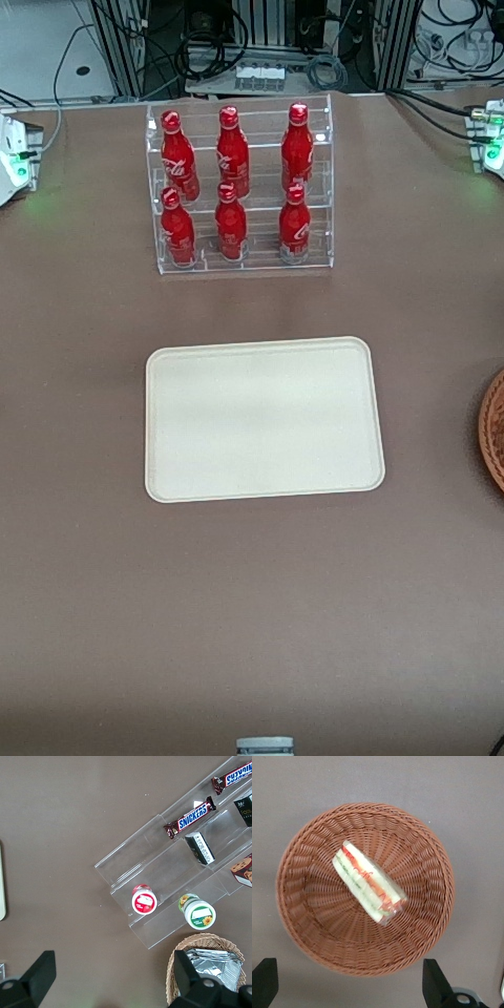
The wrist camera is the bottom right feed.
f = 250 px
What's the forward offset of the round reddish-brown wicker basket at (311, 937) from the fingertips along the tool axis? 269 mm
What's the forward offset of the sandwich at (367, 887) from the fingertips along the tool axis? 192 mm
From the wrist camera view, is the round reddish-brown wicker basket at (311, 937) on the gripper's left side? Yes
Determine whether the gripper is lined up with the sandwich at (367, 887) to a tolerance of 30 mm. Yes
